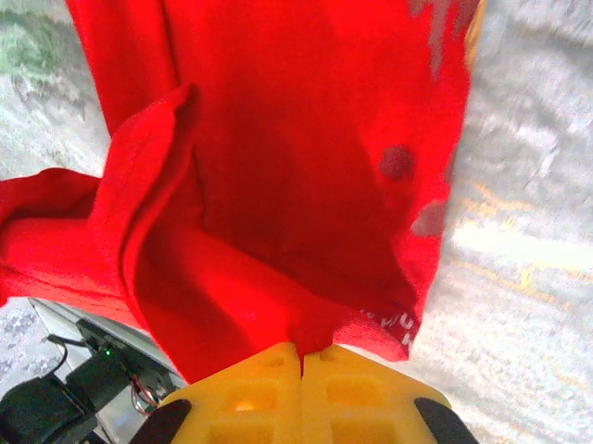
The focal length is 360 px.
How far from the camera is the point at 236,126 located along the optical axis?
0.568ft

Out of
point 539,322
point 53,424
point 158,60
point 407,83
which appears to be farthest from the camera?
point 53,424

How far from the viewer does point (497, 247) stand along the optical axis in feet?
0.478

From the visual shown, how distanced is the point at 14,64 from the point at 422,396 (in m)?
0.371

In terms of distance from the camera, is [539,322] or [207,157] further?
[207,157]

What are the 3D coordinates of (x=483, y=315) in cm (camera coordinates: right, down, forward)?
(8.5, 4.3, 16.4)

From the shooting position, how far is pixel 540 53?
4.33 inches

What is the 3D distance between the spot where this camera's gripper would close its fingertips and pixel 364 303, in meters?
0.081

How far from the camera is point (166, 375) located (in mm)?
437

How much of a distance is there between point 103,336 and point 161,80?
1.436 feet

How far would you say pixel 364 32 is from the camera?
12.7 centimetres

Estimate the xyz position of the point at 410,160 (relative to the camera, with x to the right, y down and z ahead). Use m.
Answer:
(0.045, -0.024, 0.142)

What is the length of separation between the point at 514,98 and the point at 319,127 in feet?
0.237

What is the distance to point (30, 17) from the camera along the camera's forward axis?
24.6 centimetres

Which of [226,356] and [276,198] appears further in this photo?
[276,198]

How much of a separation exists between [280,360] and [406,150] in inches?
3.81

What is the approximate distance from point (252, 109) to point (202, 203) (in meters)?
0.063

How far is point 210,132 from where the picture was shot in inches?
7.14

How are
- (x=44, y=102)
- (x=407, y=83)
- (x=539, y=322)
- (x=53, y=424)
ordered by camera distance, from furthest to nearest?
(x=53, y=424) → (x=44, y=102) → (x=539, y=322) → (x=407, y=83)

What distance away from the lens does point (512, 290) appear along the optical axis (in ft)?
0.494

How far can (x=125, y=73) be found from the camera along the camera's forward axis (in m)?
0.190

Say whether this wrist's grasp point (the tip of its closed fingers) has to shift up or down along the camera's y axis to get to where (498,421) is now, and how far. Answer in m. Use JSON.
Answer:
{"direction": "down", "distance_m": 0.069}

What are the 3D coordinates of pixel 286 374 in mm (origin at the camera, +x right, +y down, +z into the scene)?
(-2, 31, 73)

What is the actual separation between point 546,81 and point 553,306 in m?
0.088

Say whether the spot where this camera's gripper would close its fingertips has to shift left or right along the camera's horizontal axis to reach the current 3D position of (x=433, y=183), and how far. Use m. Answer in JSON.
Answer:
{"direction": "right", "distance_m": 0.052}

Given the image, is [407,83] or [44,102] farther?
[44,102]

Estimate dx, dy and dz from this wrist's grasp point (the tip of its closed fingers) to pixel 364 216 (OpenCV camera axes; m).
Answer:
(0.029, -0.038, 0.072)
